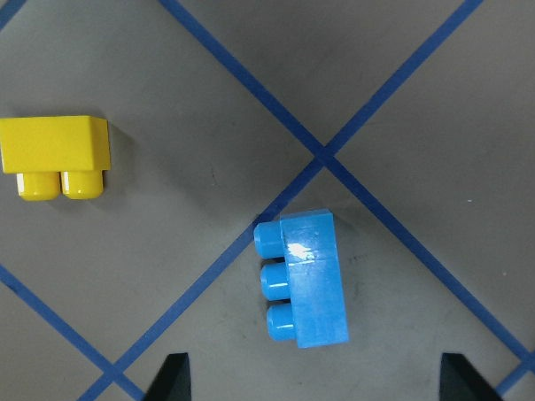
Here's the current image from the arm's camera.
The remaining forward travel before the fingers are even with the block seen at column 306, row 279 is 13.0 cm.
